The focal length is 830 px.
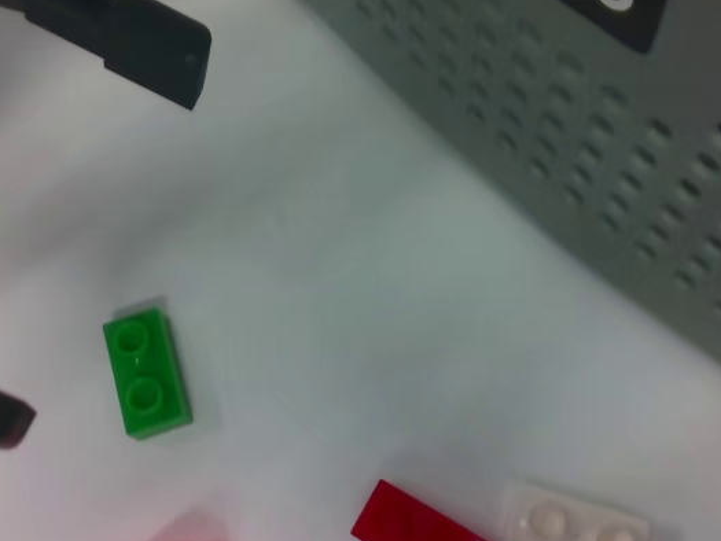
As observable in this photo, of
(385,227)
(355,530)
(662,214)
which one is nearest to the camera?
(662,214)

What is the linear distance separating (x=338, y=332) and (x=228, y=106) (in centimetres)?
7.9

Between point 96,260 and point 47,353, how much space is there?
29 mm

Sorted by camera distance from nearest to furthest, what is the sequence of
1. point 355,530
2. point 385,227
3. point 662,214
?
point 662,214 → point 355,530 → point 385,227

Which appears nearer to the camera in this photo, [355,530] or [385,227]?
[355,530]

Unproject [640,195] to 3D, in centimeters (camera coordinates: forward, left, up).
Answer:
(17.3, -5.8, 1.5)

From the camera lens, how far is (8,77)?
0.262 meters

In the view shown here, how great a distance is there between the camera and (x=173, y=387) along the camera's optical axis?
21.7 cm

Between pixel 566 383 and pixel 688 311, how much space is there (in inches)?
1.45

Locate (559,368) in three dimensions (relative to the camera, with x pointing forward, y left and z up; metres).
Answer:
(0.218, -0.052, -0.026)

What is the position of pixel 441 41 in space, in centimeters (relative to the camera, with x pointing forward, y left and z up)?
(19.2, -1.9, 5.2)

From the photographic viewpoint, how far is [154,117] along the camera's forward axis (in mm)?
253

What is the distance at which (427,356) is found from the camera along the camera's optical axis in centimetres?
22.2

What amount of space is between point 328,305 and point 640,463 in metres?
0.090

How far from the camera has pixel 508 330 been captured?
22.3 cm

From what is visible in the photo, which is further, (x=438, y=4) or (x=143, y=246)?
(x=143, y=246)

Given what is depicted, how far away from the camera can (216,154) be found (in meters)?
0.248

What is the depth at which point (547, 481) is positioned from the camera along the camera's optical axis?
0.685 ft

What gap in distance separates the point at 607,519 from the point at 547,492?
0.048 feet

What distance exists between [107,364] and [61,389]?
0.046ft

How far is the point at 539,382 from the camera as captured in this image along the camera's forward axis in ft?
0.714

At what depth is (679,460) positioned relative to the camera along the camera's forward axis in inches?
8.21
